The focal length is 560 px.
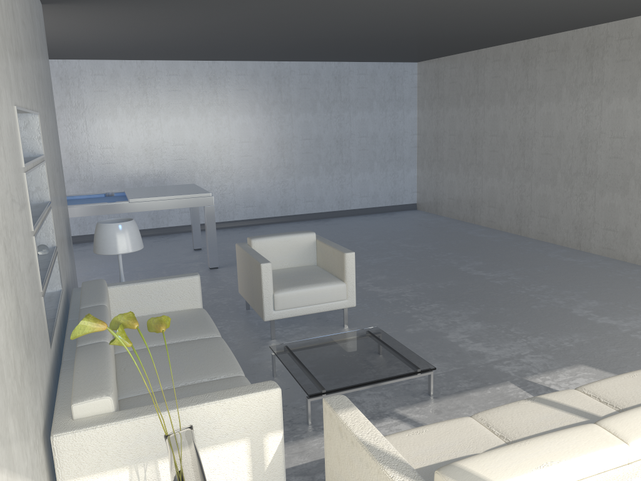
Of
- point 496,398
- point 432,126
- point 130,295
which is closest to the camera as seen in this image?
point 496,398

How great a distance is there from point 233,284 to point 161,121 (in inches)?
139

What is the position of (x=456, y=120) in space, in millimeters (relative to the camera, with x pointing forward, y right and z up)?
(8488, 2082, 1833)

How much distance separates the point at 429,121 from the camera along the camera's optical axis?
30.2 ft

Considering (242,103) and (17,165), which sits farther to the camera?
(242,103)

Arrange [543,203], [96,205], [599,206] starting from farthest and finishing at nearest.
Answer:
[543,203], [599,206], [96,205]

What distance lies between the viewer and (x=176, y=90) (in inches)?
315

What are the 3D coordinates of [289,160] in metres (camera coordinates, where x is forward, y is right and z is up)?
(8.82, -0.49, 1.27)

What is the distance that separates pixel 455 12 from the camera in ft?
16.4

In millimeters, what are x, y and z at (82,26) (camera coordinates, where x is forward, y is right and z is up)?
(5086, -2182, 1959)

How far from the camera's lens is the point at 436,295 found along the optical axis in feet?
16.6

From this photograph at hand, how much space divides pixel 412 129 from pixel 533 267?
433 cm

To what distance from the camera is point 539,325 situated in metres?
4.23

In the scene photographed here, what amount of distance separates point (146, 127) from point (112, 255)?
2025 mm

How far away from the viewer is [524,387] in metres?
3.28

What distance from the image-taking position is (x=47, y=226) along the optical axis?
10.0 feet

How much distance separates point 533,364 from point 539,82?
4452mm

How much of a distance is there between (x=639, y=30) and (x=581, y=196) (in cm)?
183

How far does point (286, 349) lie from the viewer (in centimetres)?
347

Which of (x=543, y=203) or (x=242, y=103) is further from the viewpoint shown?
(x=242, y=103)

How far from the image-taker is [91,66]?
24.7 ft

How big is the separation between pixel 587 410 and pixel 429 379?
1.04 meters

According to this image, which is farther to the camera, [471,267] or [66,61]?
[66,61]
